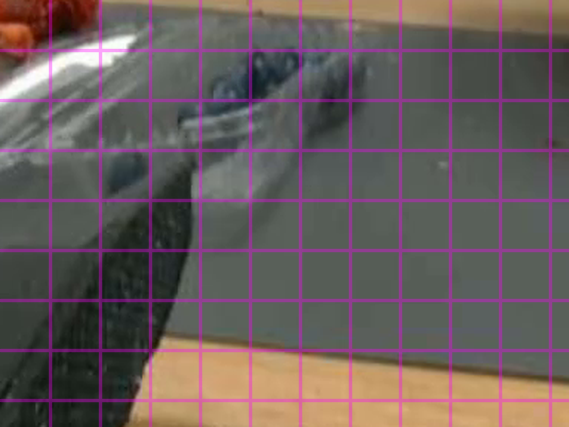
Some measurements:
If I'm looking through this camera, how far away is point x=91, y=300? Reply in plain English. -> Relative to the camera, point x=91, y=300 sits at a depth of 9.4 cm.
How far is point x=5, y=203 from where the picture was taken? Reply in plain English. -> Point x=5, y=203 sits 34.3 cm from the camera.
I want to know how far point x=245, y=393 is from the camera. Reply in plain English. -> Point x=245, y=393 sits 23.0 cm from the camera.
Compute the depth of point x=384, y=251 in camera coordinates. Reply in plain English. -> The camera sees point x=384, y=251 at a depth of 29.0 cm.
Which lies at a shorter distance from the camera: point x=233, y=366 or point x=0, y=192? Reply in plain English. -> Of point x=233, y=366 and point x=0, y=192, nearest the camera position is point x=233, y=366.
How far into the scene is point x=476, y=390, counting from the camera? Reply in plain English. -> The distance from the camera to point x=476, y=390 is 22.0 cm.
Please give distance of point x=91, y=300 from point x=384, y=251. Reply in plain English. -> From point x=91, y=300 to point x=384, y=251 it is 20.6 cm.
